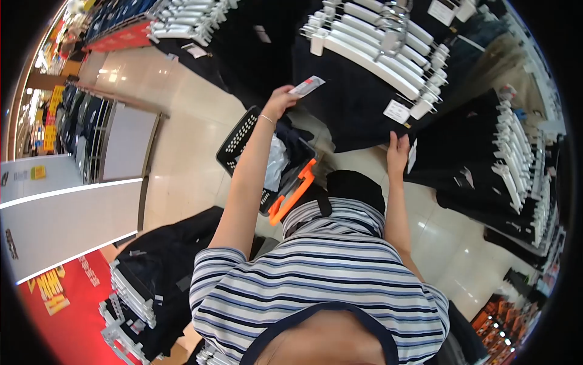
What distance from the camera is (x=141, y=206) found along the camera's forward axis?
178.4 centimetres

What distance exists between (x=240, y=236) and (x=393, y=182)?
37.1 centimetres

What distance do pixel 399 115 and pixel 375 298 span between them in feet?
1.10

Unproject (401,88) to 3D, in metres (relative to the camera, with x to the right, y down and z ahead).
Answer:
(0.208, -0.171, 0.262)

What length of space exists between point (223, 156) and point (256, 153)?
2.231 ft

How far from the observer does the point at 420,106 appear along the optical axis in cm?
26.9

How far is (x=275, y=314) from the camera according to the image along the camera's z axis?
168 millimetres

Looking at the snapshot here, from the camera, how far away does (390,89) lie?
0.923 feet

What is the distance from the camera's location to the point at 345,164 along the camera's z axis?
135.5 cm

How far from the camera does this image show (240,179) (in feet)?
1.25

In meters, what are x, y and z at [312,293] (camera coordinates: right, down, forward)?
(0.030, 0.133, 0.195)

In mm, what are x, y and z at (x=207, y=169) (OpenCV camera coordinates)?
(-786, -125, 1721)

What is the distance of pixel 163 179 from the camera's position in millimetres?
1756

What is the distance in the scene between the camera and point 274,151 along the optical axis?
3.683 ft

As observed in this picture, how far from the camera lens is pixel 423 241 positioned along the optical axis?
146.0 centimetres
